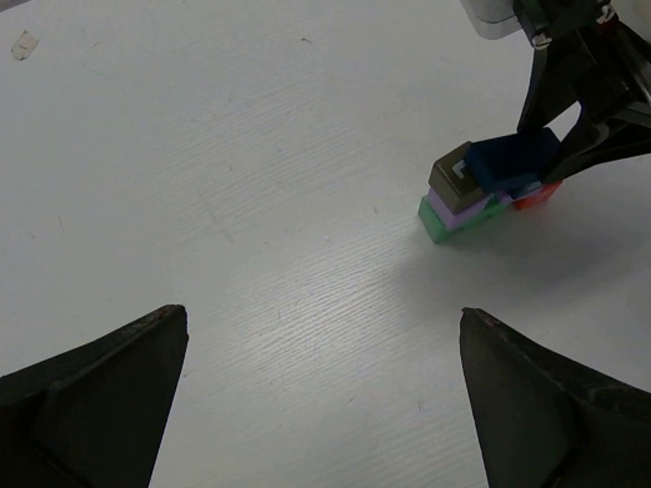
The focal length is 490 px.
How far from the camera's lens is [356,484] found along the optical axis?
33.0 centimetres

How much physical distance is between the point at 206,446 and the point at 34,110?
1.098ft

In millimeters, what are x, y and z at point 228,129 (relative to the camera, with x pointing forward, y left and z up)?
(427, 83, 98)

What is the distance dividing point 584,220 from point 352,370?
0.215 meters

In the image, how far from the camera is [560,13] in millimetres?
154

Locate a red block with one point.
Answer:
(534,197)

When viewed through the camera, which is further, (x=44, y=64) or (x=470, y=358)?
(x=44, y=64)

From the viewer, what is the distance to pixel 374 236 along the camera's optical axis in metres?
0.386

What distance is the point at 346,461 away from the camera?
33.5cm

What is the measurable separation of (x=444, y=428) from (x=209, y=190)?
26.0 cm

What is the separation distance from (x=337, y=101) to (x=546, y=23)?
283 mm

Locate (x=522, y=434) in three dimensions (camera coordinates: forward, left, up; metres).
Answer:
(0.096, -0.040, -0.038)

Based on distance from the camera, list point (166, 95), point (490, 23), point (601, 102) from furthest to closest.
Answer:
1. point (166, 95)
2. point (601, 102)
3. point (490, 23)

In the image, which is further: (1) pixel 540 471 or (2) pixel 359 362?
(2) pixel 359 362

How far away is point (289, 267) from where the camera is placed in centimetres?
38.3

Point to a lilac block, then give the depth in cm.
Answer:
(462, 209), 31.8 cm

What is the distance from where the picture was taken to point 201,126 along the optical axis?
0.430m

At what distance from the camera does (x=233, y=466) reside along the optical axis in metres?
0.340

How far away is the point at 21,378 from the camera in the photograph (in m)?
0.089
